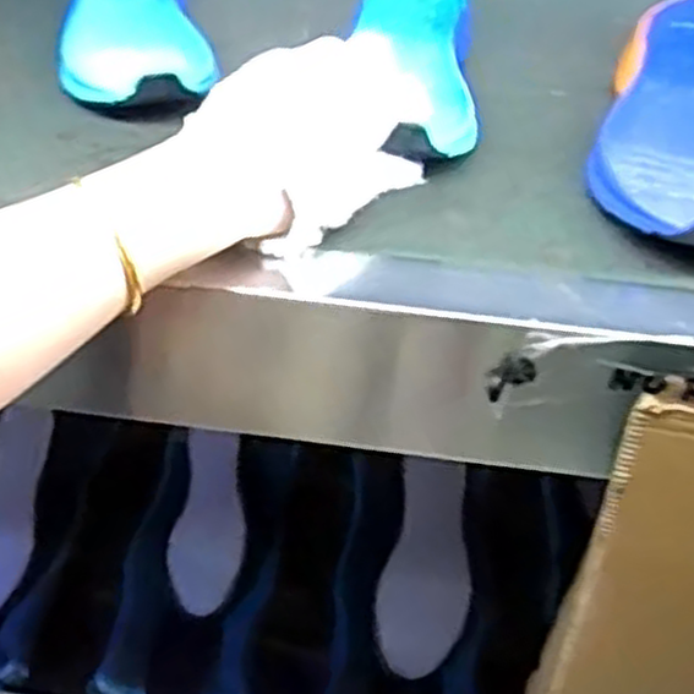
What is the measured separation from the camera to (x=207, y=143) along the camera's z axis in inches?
16.78

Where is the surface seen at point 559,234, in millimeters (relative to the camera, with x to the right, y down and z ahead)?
(109, -58, 498)

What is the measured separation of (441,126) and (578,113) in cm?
13.4

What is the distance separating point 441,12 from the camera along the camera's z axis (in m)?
0.644

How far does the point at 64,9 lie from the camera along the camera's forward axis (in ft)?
2.082

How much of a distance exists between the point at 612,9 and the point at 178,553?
57.8cm

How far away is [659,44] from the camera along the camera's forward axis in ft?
1.964

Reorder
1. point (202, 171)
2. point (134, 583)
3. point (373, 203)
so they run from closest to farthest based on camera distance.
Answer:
point (202, 171), point (373, 203), point (134, 583)

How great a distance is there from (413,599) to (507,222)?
431mm

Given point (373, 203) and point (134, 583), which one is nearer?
point (373, 203)

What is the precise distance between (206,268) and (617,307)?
0.625 feet

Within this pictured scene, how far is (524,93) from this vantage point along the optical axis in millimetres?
622

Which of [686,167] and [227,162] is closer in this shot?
[227,162]

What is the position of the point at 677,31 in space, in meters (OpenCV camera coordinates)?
(0.207, -0.198, 0.613)

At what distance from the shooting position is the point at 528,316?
431 millimetres

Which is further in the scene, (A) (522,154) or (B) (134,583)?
(B) (134,583)

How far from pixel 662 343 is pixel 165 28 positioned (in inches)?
14.54

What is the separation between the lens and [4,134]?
0.544 m

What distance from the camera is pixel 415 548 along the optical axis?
0.834 m

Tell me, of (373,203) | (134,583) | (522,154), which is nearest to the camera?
(373,203)

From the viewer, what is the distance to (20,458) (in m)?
0.852

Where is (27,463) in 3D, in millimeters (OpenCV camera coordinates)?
(-291, 106, 854)

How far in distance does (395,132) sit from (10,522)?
56.0 cm
